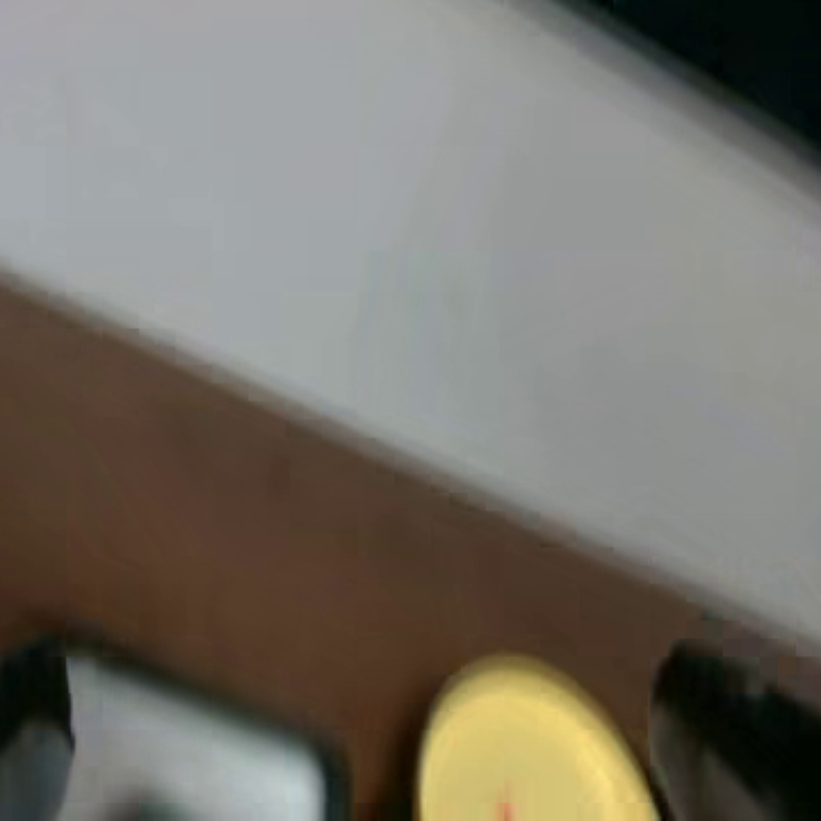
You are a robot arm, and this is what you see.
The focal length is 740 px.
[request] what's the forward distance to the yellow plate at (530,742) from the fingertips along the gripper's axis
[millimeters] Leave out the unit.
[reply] 272
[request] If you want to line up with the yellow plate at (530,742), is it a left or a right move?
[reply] right
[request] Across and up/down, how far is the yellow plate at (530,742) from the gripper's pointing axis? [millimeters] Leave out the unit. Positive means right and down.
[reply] [110, 338]
